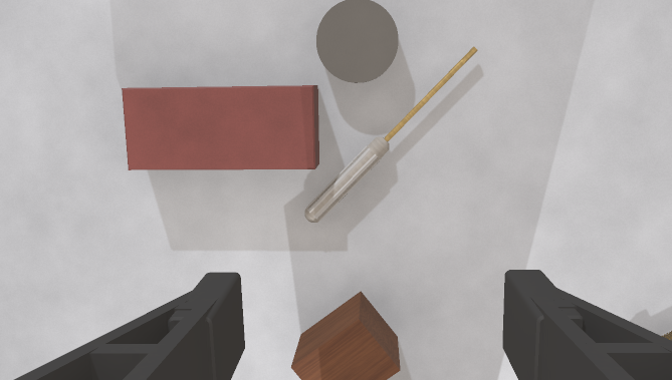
the block @ 347,354 distance from viewpoint: 13 inches.
the screwdriver @ 368,157 camera depth: 14 inches.
point-to-point distance pixel 551,105–the cap @ 357,40: 5 inches.
depth reading for the cap @ 357,40: 13 inches.
